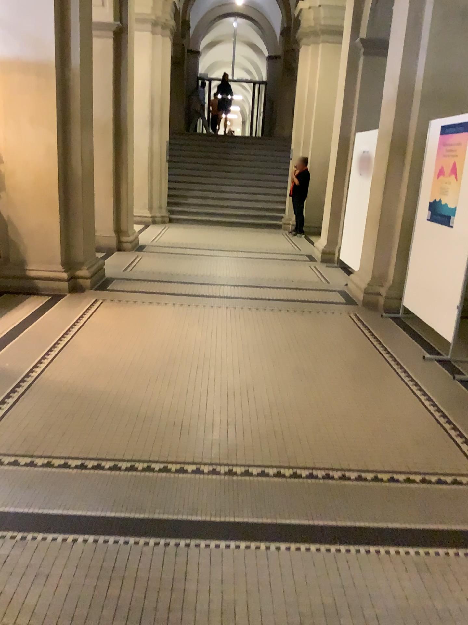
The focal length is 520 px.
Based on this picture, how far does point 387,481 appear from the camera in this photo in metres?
2.52

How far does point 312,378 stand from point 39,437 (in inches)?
72.8

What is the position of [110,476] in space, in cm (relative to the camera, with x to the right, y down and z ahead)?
(-57, 79, 242)

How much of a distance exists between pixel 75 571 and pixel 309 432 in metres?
1.48

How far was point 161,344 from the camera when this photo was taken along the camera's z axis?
4148 millimetres

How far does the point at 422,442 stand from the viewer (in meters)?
2.90

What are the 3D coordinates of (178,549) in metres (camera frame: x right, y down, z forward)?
(-0.21, 0.93, 2.00)

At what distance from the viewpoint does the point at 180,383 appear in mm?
3479

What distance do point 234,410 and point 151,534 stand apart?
1.17 m

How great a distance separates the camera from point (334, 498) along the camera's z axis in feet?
7.80

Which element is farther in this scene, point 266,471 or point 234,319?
point 234,319

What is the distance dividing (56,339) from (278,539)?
2.62 m

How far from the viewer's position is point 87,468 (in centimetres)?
247

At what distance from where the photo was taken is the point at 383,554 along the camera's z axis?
205 cm

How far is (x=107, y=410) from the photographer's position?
9.98ft

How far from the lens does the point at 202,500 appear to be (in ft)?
7.55

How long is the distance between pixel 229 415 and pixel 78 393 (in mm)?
952

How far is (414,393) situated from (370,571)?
5.85 feet

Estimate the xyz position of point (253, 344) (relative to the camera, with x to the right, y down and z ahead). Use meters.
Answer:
(0.17, 0.32, 4.28)
